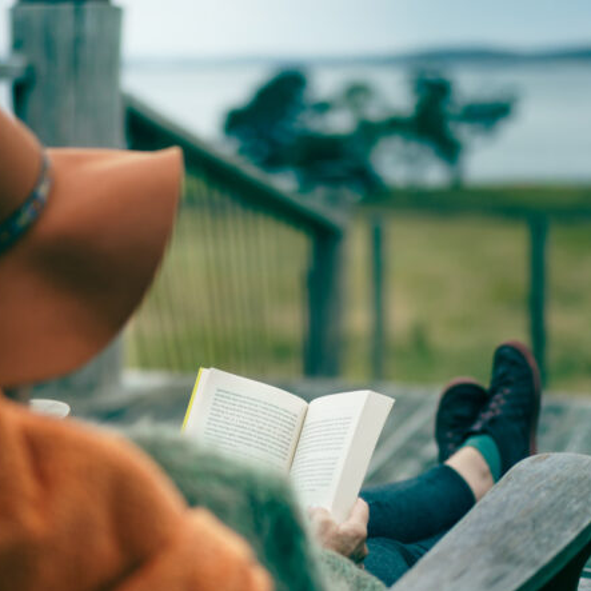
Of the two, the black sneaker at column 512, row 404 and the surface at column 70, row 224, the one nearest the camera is the surface at column 70, row 224.
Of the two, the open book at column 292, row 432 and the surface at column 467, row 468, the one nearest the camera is the open book at column 292, row 432.
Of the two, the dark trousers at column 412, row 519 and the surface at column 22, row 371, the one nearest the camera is the surface at column 22, row 371.
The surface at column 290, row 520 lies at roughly 154.1 centimeters from the camera.
